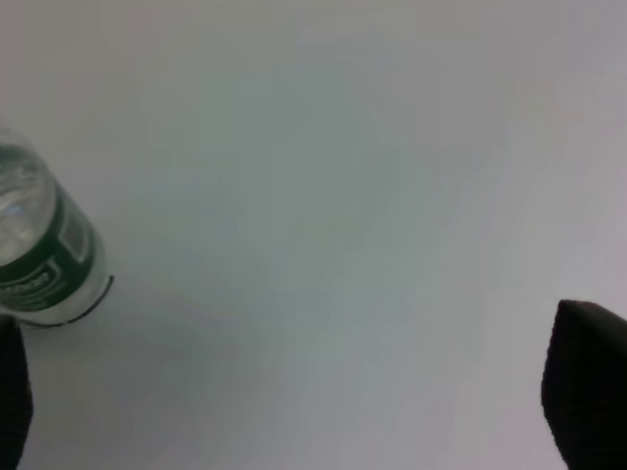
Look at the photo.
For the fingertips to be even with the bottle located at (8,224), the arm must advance 14.2 cm.
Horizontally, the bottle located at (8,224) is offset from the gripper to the left.
